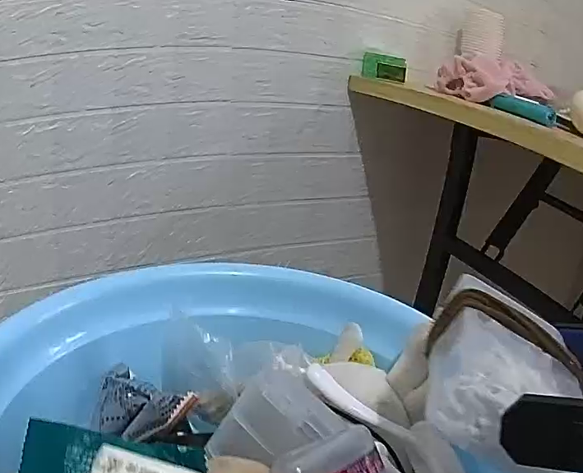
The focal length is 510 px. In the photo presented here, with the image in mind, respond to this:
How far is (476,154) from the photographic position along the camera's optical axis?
795mm

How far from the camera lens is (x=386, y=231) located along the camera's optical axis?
919 mm

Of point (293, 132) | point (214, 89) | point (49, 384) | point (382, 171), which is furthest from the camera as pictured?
point (382, 171)

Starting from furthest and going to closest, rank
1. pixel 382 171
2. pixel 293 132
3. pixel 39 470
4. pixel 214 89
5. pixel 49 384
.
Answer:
1. pixel 382 171
2. pixel 293 132
3. pixel 214 89
4. pixel 49 384
5. pixel 39 470

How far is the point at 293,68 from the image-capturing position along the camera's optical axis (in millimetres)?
709

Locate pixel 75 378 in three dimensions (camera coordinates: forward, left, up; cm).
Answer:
(23.7, 11.2, -7.2)

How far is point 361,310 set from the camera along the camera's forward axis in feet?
0.923

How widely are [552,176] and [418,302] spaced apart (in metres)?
0.333

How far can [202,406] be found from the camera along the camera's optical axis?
0.790 feet

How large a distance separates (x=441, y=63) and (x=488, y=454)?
2.728 feet

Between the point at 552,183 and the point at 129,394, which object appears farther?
the point at 552,183

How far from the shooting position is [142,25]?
0.578 meters

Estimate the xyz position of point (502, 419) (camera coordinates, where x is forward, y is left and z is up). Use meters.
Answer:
(0.123, -0.059, -0.045)

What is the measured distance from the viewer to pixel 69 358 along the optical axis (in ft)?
0.779

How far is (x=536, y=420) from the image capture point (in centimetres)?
11.5

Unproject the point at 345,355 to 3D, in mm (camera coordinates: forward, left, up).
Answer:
(265, -30, -63)

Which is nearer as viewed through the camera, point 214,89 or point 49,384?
point 49,384

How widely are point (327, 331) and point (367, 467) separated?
135 mm

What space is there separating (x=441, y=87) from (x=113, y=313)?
645 millimetres

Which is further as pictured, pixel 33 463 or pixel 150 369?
pixel 150 369

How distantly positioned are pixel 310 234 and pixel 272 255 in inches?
2.91

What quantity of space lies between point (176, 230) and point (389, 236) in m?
0.409

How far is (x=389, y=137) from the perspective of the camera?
84.3 cm
